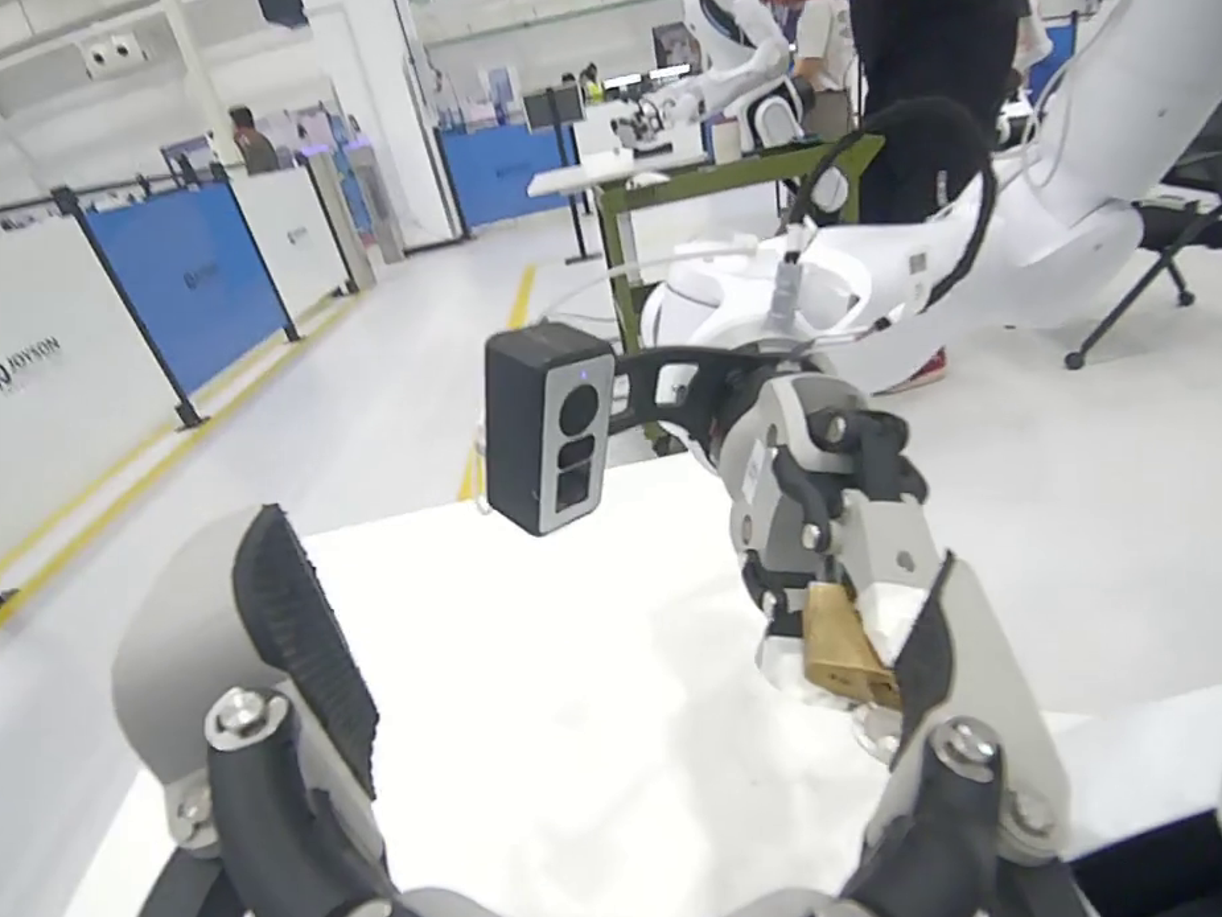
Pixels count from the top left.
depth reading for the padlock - 164 mm
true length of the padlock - 34 mm
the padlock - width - 19 mm
